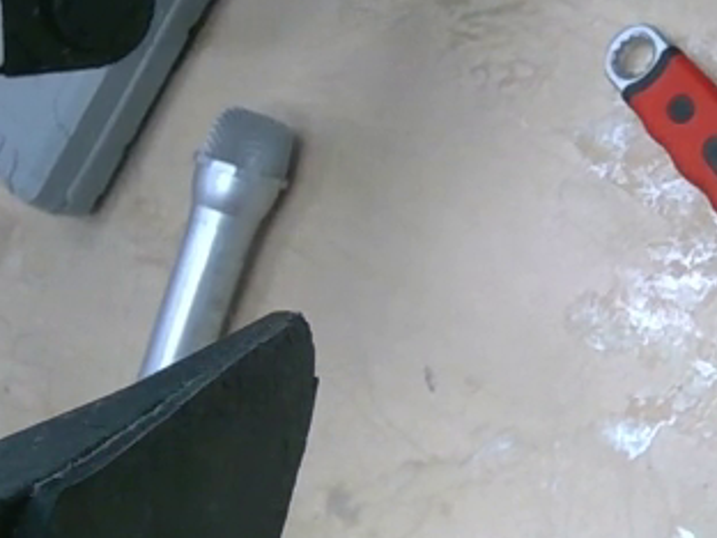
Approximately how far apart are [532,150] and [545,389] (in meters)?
0.115

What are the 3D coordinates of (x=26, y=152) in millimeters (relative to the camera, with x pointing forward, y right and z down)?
(677, -197, -73)

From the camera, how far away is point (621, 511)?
0.407 m

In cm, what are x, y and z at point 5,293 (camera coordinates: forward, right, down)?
(74.9, -22.8, 1.5)

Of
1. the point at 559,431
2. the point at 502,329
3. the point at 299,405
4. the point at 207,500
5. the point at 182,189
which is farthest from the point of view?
the point at 182,189

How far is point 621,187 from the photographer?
0.435 metres

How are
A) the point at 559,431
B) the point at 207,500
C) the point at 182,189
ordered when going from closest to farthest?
the point at 207,500 → the point at 559,431 → the point at 182,189

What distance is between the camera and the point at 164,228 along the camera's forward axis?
0.649m

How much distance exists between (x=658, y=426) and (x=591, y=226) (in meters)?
0.096

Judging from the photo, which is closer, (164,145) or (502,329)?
(502,329)

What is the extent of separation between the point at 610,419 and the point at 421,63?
220 millimetres

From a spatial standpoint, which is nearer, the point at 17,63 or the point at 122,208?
the point at 17,63

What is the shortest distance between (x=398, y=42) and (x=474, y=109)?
72mm

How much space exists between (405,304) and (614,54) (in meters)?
0.161

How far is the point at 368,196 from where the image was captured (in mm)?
539

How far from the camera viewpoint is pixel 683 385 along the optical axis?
397 mm

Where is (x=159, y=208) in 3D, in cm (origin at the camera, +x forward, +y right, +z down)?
(65.5, -11.6, -3.8)

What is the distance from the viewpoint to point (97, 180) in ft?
2.224

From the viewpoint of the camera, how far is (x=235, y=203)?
1.831ft

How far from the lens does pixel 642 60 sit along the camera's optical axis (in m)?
0.436

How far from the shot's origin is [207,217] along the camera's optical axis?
56.4 cm

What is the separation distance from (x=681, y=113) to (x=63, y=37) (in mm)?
270

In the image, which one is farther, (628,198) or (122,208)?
(122,208)
